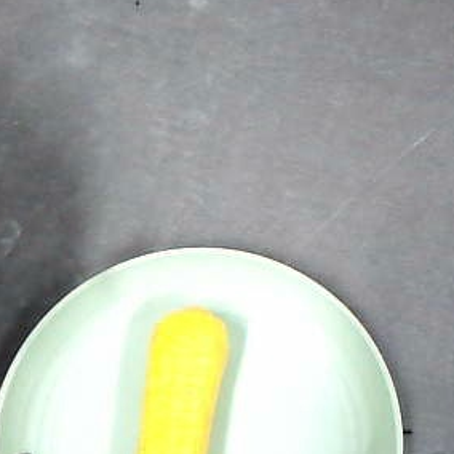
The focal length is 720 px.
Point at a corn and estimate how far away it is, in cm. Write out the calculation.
Pixel: (187, 352)
Edge pixels: (139, 443), (207, 452)
Size in pixels = sqrt((207 - 139)^2 + (452 - 443)^2) = 69 px
Physical size: about 3.3 cm
Distance from the camera = focal length * physical size / size in pixels = 720 * 3.3 / 69 = 34.4 cm
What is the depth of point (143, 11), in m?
0.49
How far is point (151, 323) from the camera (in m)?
0.40
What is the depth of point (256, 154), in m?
0.45
